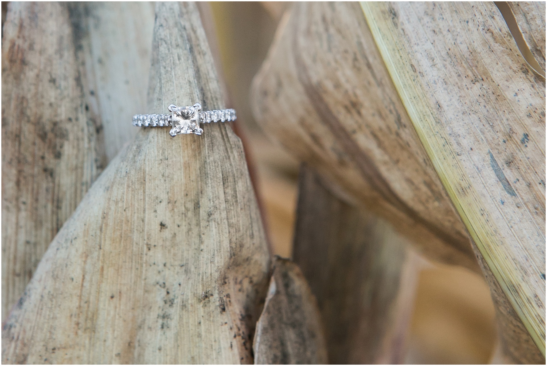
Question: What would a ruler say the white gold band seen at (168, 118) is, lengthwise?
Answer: 0.020 m, roughly.

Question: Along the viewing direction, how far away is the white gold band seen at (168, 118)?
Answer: It's about 0.094 m away.

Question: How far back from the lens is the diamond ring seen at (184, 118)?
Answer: Around 0.094 m.

